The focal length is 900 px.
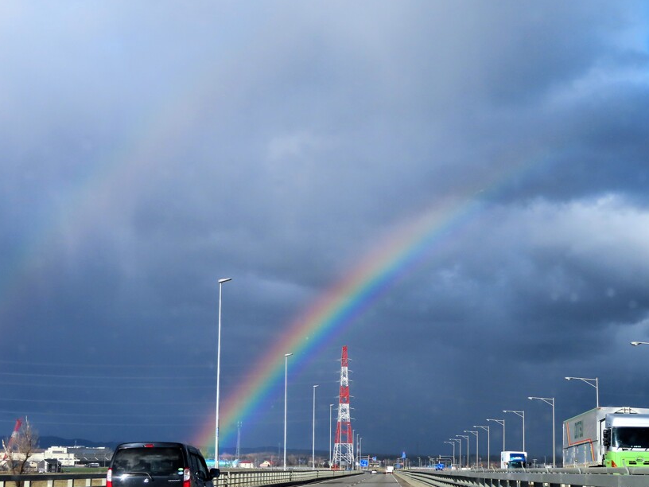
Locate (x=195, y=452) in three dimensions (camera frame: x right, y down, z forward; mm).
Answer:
(-3078, 4971, 21408)

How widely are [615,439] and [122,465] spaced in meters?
39.5

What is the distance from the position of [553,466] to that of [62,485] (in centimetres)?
5876

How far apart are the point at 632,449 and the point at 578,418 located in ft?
33.3

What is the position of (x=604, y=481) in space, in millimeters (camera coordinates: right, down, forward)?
(3381, 2881, 10934)

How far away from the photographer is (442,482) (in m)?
46.8

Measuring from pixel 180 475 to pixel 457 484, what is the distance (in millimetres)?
19108

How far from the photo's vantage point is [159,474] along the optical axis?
64.7 ft

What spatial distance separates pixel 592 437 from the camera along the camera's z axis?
5681cm

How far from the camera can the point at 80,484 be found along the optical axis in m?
29.4

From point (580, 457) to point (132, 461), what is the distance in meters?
48.1

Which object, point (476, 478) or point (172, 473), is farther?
point (476, 478)

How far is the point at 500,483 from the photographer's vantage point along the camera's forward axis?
75.0ft

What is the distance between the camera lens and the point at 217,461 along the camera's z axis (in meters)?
51.8

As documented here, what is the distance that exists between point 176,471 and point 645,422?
40.4 metres

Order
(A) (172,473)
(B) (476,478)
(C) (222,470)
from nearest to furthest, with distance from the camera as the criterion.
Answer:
(A) (172,473) < (B) (476,478) < (C) (222,470)

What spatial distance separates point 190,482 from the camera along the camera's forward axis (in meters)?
20.0

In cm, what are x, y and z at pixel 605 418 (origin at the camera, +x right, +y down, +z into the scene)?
(1680, 1043, 5402)

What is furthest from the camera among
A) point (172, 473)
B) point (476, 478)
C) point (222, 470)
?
point (222, 470)

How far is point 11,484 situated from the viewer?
32251 mm

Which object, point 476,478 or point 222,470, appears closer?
point 476,478

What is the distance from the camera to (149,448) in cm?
2005
